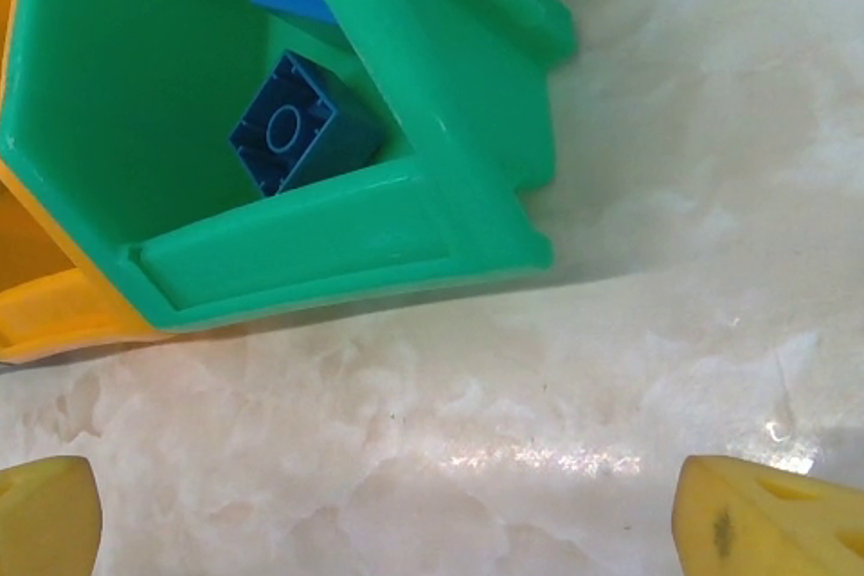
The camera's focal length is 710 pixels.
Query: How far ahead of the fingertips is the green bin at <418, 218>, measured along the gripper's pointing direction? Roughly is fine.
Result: 5 cm in the pointing direction.
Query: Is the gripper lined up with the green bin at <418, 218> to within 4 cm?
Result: Yes.
